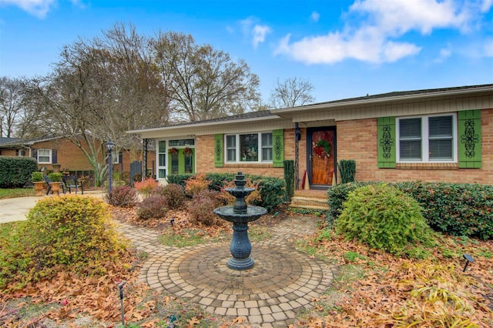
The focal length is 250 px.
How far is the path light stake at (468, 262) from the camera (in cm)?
342.8
